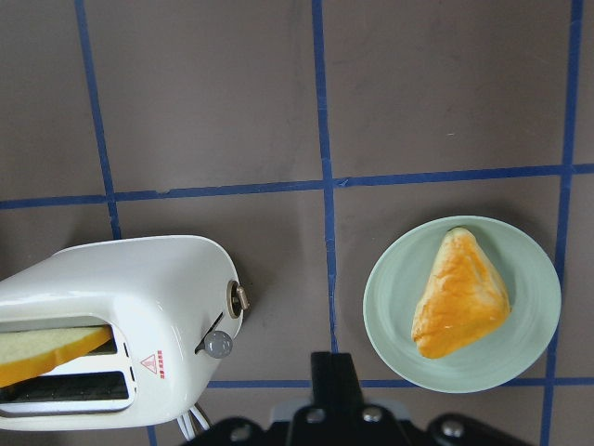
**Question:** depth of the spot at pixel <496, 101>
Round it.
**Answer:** 42 cm

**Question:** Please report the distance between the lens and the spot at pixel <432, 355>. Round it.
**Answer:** 46 cm

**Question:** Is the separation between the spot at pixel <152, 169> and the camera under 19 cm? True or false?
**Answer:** false

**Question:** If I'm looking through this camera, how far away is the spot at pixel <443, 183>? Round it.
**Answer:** 45 cm

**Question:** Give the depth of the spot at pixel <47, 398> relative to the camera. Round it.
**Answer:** 37 cm

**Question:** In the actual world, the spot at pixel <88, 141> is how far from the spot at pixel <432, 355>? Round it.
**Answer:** 44 cm

